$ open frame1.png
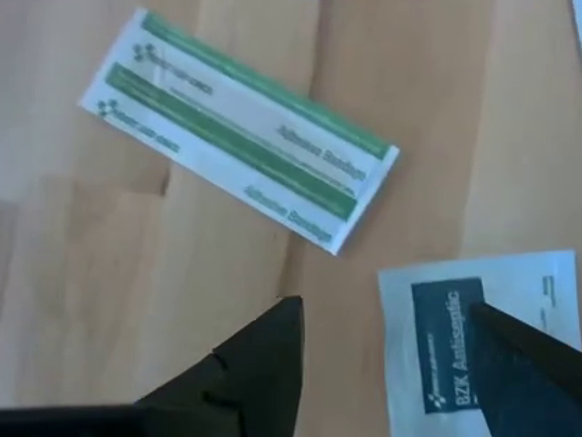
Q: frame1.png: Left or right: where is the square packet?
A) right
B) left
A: A
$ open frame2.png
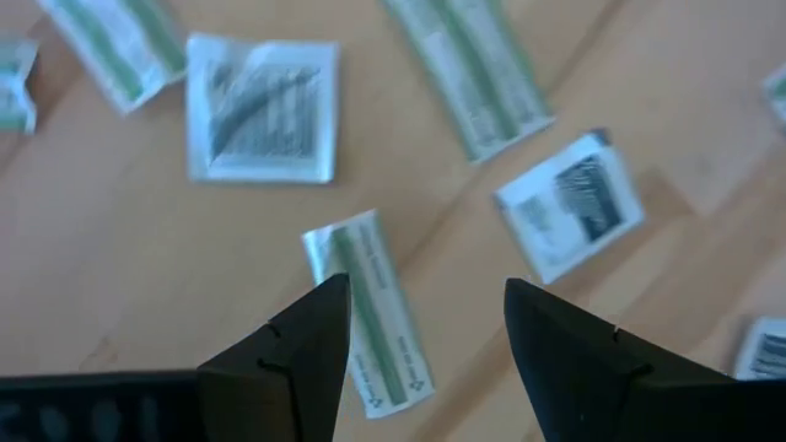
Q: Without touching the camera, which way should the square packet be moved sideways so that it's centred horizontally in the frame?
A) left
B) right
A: A
